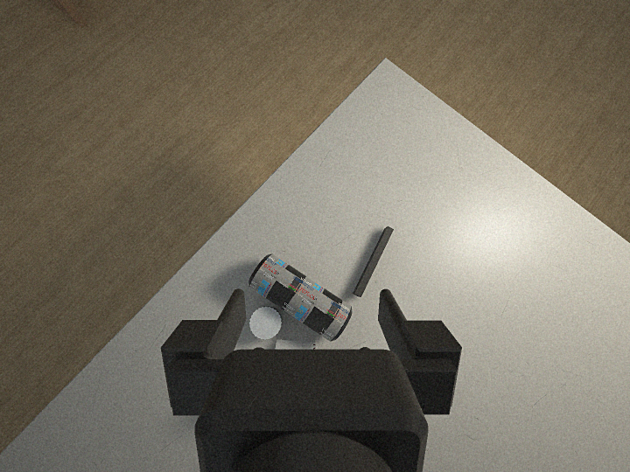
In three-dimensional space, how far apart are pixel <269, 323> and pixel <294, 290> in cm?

6.1 cm

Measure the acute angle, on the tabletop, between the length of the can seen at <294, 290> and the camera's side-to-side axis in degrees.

33°

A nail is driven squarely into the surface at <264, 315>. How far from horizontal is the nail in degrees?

90°

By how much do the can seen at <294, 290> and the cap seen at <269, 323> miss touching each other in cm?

0.6 cm

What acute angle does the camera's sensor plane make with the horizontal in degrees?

12°

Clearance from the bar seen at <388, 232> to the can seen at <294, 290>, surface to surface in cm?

1.9 cm

